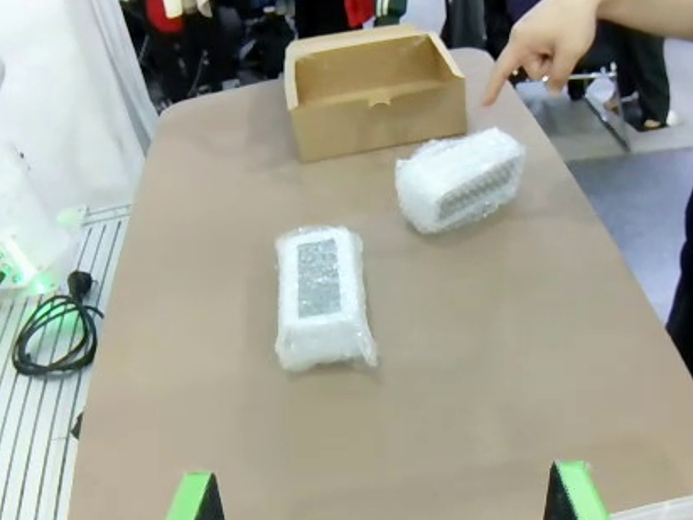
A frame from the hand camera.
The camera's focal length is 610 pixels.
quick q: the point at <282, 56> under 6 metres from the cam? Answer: Yes
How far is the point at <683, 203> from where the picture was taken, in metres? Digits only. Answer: 2.037
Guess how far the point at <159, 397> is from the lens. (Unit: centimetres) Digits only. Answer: 59.0
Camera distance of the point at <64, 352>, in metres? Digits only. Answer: 0.849
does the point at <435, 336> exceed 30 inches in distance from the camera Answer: No
